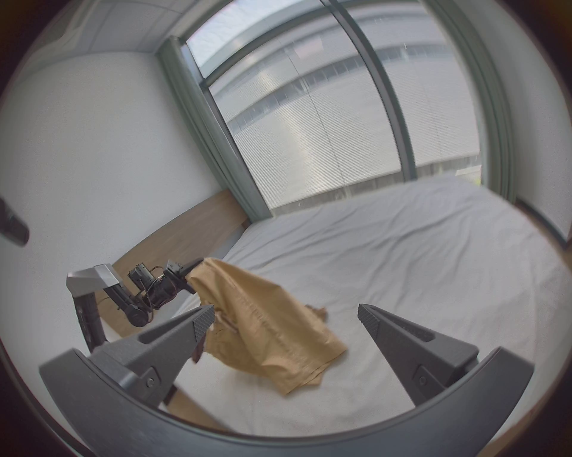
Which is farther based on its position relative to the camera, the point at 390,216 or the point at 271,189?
the point at 271,189

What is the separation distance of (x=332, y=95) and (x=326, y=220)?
40.05 inches

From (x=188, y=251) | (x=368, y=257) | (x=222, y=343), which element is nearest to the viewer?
(x=222, y=343)

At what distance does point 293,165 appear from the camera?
1.374 metres

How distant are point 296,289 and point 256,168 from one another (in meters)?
1.283

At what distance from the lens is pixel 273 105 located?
3.744ft

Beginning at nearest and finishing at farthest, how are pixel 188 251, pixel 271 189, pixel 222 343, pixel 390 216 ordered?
pixel 222 343, pixel 390 216, pixel 188 251, pixel 271 189

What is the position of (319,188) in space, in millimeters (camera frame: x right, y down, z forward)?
(309, -380, 1405)

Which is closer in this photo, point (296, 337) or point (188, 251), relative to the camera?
point (296, 337)

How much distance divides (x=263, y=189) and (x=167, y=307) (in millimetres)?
1338

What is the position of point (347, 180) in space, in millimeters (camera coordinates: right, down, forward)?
(546, -435, 1287)

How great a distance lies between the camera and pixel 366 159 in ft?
3.773

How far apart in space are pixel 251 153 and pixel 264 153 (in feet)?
0.481

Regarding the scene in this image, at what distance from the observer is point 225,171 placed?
1407 mm

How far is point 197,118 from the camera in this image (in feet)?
3.795

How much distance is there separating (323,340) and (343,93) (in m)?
1.529

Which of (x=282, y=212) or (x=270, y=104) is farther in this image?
(x=282, y=212)

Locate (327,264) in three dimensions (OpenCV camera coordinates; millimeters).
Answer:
(181, 156, 661)

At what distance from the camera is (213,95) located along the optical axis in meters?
1.212

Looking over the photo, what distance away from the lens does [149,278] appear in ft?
1.039

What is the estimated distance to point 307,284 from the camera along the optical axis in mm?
612

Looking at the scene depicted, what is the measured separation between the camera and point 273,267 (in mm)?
819

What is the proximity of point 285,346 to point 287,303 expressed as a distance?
12.4 centimetres
